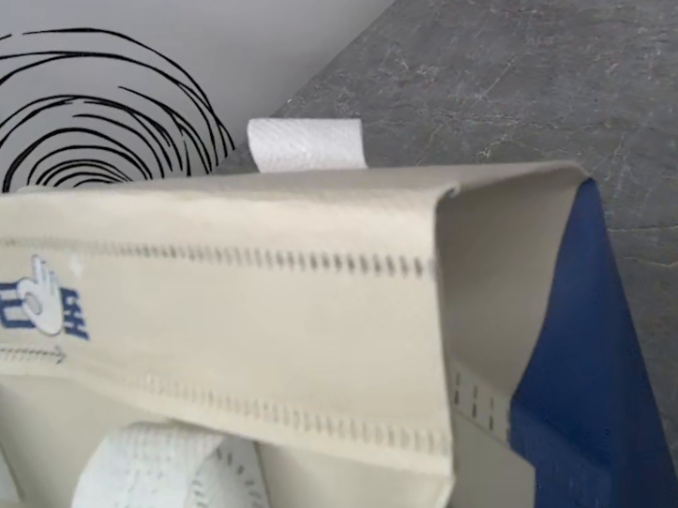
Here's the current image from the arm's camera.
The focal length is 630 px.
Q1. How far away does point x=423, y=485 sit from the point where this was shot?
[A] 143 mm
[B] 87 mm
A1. [B]

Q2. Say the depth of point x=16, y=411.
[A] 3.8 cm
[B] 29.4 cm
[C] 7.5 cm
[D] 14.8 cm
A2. [D]

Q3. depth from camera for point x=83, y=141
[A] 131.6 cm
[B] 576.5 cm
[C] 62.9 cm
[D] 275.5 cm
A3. [C]

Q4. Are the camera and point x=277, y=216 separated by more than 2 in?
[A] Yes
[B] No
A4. [A]

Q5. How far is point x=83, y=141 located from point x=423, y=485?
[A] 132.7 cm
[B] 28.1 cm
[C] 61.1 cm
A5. [C]

